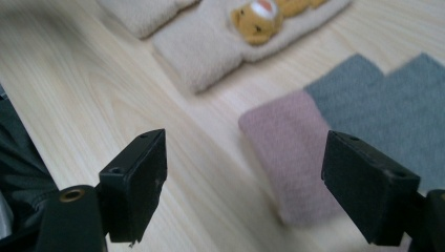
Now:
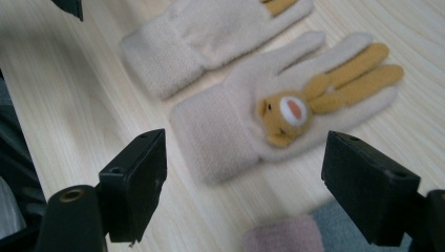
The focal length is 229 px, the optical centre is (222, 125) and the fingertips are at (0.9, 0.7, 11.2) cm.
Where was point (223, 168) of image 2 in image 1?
[209, 69]
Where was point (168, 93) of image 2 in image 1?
[147, 30]
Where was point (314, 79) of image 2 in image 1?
out of view
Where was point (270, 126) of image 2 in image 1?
[246, 28]
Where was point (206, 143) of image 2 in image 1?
[189, 52]
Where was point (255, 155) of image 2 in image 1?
[238, 53]
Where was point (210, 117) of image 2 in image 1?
[189, 34]
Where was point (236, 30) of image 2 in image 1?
out of view
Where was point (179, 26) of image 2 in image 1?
out of view
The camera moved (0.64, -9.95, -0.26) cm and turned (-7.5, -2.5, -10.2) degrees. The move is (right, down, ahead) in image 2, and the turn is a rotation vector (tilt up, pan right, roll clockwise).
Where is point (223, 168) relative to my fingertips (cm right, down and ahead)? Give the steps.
Same point in image 1: (209, 69)
Lens distortion: small
Without the rotation = (209, 69) rotated by (7.5, 2.5, 10.2) degrees = (232, 36)
Shift in y = 36 - 168 = -132 px
Pixels from centre = 36 - 125 = -89 px
Depth = (focal length × move down - pixels from centre × move ahead) / shift = (229 × (-9.95) - (-89) × (-0.26)) / (-132) = (-2278.55 - 23.14) / (-132) = -2301.69 / (-132) = 17.4 cm
Right of the camera = (x - centre x) × depth / focal length = (223 - 222) × 17.4 / 229 = 0.1 cm
Down from the camera = (y - centre y) × depth / focal length = (168 - 125) × 17.4 / 229 = 3.3 cm
Offset = (right, down, depth) - fingertips = (0.1, 3.3, 17.4) - (0.9, 0.7, 11.2) = (-0.8, 2.6, 6.2) cm
Would closing now pinch that exact spot? no
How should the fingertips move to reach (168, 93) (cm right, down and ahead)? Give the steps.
Same point in image 1: (147, 30)
Lens distortion: small
Without the rotation = (147, 30) rotated by (7.5, 2.5, 10.2) degrees = (175, -18)
Shift in y = -18 - 93 = -111 px
Pixels from centre = -18 - 125 = -143 px
Depth = (focal length × move down - pixels from centre × move ahead) / shift = (229 × (-9.95) - (-143) × (-0.26)) / (-111) = (-2278.55 - 37.18) / (-111) = -2315.73 / (-111) = 20.9 cm
Right of the camera = (x - centre x) × depth / focal length = (168 - 222) × 20.9 / 229 = -4.9 cm
Down from the camera = (y - centre y) × depth / focal length = (93 - 125) × 20.9 / 229 = -2.9 cm
Offset = (right, down, depth) - fingertips = (-4.9, -2.9, 20.9) - (0.9, 0.7, 11.2) = (-5.8, -3.6, 9.7) cm
Would closing now pinch that exact spot? no
